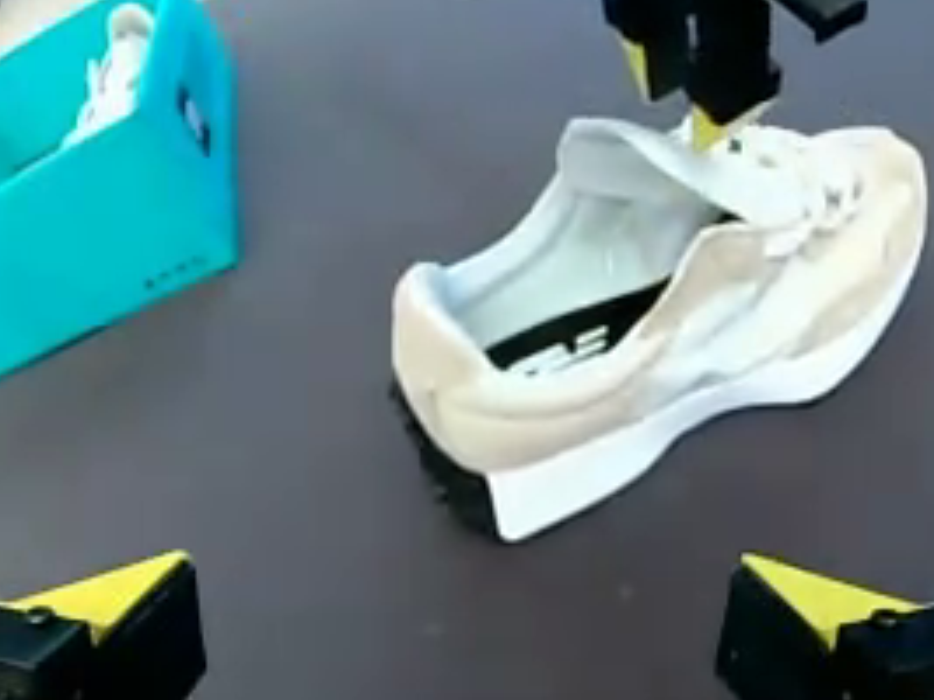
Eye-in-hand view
**Question:** A scan reads the image's pixels row by row starting from the bottom. Which does it reach first, the shoe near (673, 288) or the white tongue?
1) the white tongue
2) the shoe
**Answer:** 2)

**Question:** Looking at this photo, which side of the shoebox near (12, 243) holds the shoe, right or left?
1) right
2) left
**Answer:** 1)

**Question:** If someone behind the camera can't find the white tongue, should I say check to the left or right of the shoebox?
1) left
2) right
**Answer:** 2)

**Question:** If the camera swivels sideways, in which direction, right or left, does the shoe get centred before it is lost?
1) left
2) right
**Answer:** 2)

**Question:** Under the convention that brightness falls off with distance from the lens in a depth image, which object shows up more dimly, the shoe or the shoebox?
1) the shoe
2) the shoebox
**Answer:** 2)

